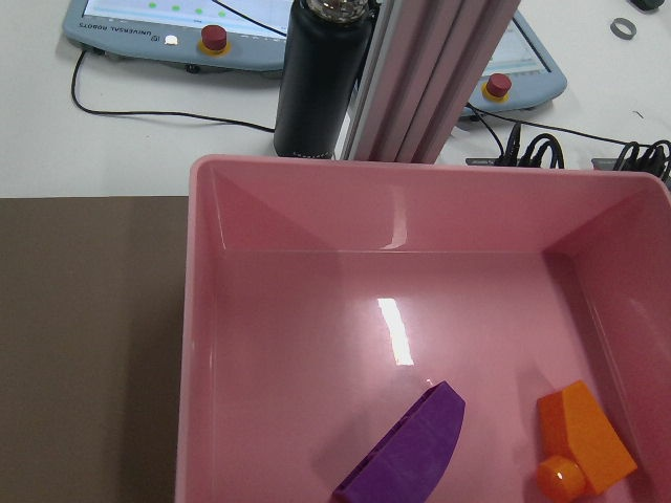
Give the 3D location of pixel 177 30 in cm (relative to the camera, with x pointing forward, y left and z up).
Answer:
(58.7, 19.1, 26.9)

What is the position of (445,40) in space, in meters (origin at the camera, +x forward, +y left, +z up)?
(0.255, -0.057, 0.112)

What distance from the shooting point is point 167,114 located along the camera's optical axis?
562 millimetres

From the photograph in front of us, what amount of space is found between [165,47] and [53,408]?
43.0 cm

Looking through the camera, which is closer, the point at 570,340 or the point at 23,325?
the point at 23,325

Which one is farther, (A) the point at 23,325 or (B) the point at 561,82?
(B) the point at 561,82

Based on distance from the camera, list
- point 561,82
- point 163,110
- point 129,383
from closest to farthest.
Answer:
1. point 129,383
2. point 163,110
3. point 561,82

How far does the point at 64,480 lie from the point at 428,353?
0.246 metres

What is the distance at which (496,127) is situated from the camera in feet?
2.119

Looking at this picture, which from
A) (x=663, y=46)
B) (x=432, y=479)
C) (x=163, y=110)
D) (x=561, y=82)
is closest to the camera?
(x=432, y=479)

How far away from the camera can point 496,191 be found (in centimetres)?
33.8

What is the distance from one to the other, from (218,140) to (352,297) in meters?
0.290

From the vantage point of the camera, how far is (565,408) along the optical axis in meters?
0.325

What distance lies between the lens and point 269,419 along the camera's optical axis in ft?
1.041

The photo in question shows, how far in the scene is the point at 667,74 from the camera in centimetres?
78.0

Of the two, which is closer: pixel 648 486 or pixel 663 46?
pixel 648 486

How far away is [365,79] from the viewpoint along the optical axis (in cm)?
29.7

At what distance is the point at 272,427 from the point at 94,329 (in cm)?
13.6

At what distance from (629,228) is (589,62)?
512 mm

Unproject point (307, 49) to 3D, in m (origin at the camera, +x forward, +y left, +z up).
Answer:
(0.417, 0.024, 0.175)

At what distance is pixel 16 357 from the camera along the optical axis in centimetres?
31.2

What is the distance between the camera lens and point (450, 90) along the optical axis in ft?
0.952

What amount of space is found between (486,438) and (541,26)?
0.702 m
